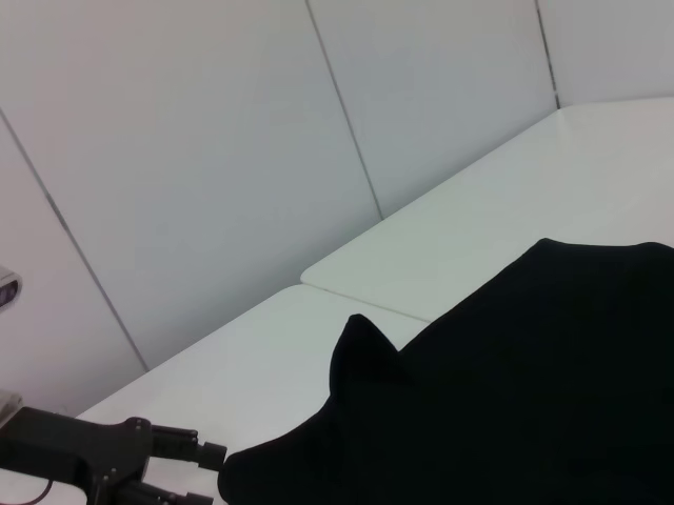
Need to know the nearer one: pixel (78, 370) or pixel (579, 386). Return JSON.
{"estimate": "pixel (579, 386)"}
please estimate depth for pixel (136, 197)
(Unit: centimeters) Return JSON.
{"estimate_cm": 76}
If I'm looking through this camera, how far away is pixel (240, 240), in centimeters? Return JSON.
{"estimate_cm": 84}
Looking at this photo, what's the depth of pixel (634, 350), in centimeters? Return JSON.
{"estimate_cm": 46}
Looking at this photo, what's the depth of pixel (495, 17), in centimeters? Return JSON.
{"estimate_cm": 97}
Checking: how far is pixel (511, 258) from my camera right now, in centimeters? Return JSON.
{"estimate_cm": 66}
Length of the straight line joining pixel (136, 197) and pixel (240, 240), in centimeters? Return JSON.
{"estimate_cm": 14}
How far is pixel (634, 350) to pixel (495, 17), in centimeters? Return JSON.
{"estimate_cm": 67}
